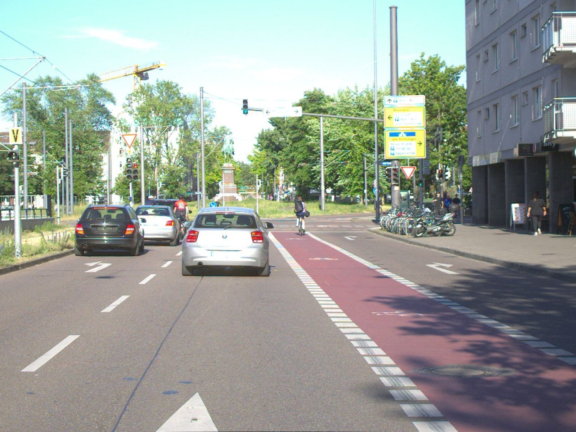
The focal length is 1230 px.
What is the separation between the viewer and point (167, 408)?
350 inches

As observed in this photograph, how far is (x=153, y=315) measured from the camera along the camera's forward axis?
16.4 m

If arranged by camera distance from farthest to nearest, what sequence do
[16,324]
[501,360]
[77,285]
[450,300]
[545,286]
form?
[545,286], [77,285], [450,300], [16,324], [501,360]

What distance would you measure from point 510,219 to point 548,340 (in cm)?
4732

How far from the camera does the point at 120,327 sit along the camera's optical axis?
1475 centimetres

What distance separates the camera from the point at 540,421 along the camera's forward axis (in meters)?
8.69

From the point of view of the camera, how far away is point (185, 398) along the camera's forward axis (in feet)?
30.9

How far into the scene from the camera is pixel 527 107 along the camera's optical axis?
5401 centimetres

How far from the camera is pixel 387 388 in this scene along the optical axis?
10.1 metres

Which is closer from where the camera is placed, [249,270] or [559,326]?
[559,326]

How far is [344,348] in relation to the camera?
1283 centimetres

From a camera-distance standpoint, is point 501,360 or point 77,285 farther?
point 77,285

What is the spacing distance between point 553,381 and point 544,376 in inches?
6.4

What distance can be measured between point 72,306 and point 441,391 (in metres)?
9.13

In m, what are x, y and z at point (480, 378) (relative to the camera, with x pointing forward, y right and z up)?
(10.86, 1.69, -1.42)

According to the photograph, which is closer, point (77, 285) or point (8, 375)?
point (8, 375)

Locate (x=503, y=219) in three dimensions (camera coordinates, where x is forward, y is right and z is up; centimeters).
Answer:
(6064, 1054, -18)

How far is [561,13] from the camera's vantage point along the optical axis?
46369mm

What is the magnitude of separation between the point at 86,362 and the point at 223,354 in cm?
148

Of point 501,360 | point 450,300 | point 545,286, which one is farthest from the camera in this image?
point 545,286

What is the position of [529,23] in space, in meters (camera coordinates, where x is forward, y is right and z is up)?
(52.26, 10.21, 8.07)

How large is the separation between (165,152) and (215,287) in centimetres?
3849

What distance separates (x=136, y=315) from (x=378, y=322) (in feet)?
10.6
